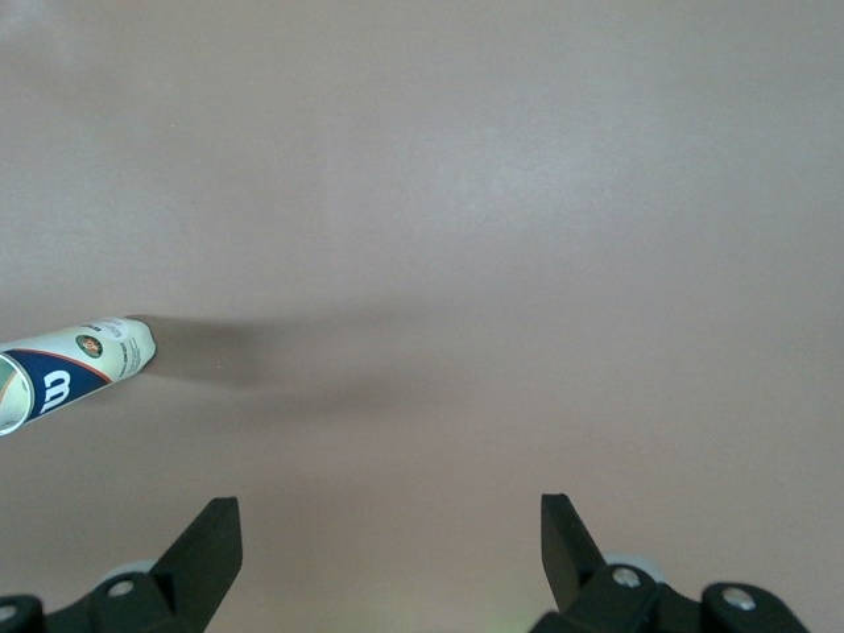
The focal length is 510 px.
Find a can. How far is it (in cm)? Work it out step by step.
Location: (50, 369)
Edges: (52, 333), (82, 396)
Apparent span = √((82 - 52)² + (396 - 333)²) = 70 px
Real span ≈ 6.8 cm
Distance = focal length · real span / apparent span = 510 · 6.8 / 70 = 49.5 cm
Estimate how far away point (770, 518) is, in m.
0.654
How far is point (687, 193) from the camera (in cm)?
58.9
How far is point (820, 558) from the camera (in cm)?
66.1
